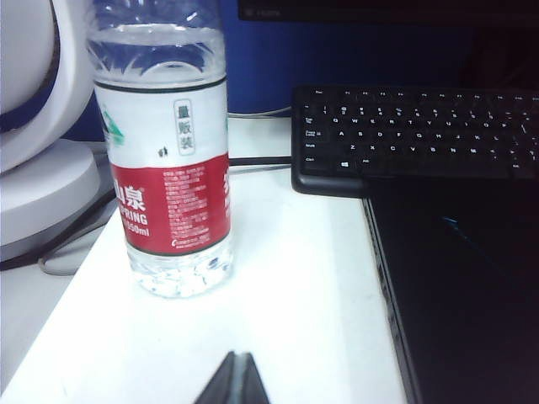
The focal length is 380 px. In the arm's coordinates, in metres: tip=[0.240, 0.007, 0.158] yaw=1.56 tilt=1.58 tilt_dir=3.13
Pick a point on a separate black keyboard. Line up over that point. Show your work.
Separate black keyboard: at (356, 135)
Spot straight below the gripper: below the picture
Error right in the picture ≈ 0.083 m
Error up in the picture ≈ 0.295 m
Picture right, in the arm's axes = (cos(yaw), sin(yaw)) = (cos(1.56), sin(1.56)) = (0.011, 1.000)
Picture up, in the arm's axes = (-sin(yaw), cos(yaw)) = (-1.000, 0.011)
Move = error right × picture right + error up × picture up = 0.083 × (0.011, 1.000) + 0.295 × (-1.000, 0.011) = (-0.294, 0.086) m
Target = tip + move = (0.240, 0.007) + (-0.294, 0.086) = (-0.054, 0.093) m
Distance to move = √((-0.294)² + 0.086²) = 0.306 m
Already lined up (within 0.02 m)? 0.306 ≥ 0.02, so no
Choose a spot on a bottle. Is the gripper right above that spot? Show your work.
Bottle: at (156, 50)
Spot straight below the gripper: below the picture
Error right in the picture ≈ -0.043 m
Error up in the picture ≈ 0.107 m
Picture right, in the arm's axes = (cos(yaw), sin(yaw)) = (cos(1.56), sin(1.56)) = (0.011, 1.000)
Picture up, in the arm's axes = (-sin(yaw), cos(yaw)) = (-1.000, 0.011)
Move = error right × picture right + error up × picture up = -0.043 × (0.011, 1.000) + 0.107 × (-1.000, 0.011) = (-0.107, -0.042) m
Target = tip + move = (0.240, 0.007) + (-0.107, -0.042) = (0.133, -0.035) m
Distance to move = √((-0.107)² + (-0.042)²) = 0.115 m
Lined up (within 0.02 m)? 0.115 ≥ 0.02, so no
